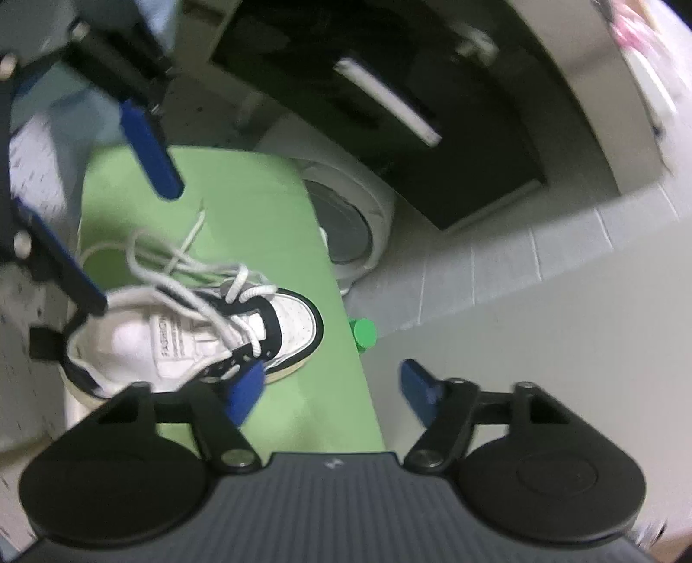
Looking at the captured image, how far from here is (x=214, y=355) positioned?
0.223 meters

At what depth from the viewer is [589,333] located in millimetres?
246

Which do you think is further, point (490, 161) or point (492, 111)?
point (490, 161)

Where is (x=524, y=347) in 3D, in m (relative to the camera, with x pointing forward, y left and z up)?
(0.309, -0.212, -0.067)

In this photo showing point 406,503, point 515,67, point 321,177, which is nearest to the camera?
point 406,503

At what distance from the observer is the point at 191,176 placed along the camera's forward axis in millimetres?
348

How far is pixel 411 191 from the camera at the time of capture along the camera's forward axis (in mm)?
450

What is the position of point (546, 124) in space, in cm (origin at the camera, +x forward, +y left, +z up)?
(41.8, -37.1, 28.4)

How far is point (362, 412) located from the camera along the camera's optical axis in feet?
1.252

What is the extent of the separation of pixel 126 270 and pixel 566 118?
26.17 inches

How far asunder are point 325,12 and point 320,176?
0.263 metres

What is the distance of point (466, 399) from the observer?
8.2cm

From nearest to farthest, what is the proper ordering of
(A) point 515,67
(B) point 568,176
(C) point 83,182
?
(C) point 83,182
(B) point 568,176
(A) point 515,67

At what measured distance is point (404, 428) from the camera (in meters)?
0.391

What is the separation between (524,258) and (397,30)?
0.317 m

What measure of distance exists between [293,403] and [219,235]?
0.206m

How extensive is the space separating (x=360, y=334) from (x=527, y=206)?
31.8 cm

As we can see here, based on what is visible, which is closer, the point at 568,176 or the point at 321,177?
the point at 568,176

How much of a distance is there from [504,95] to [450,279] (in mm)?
344

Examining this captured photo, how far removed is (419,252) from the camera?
0.569 m

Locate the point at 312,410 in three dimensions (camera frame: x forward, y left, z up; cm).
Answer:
(34.4, 2.5, -13.9)

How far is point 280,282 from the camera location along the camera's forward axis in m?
0.376

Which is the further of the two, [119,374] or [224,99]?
[224,99]
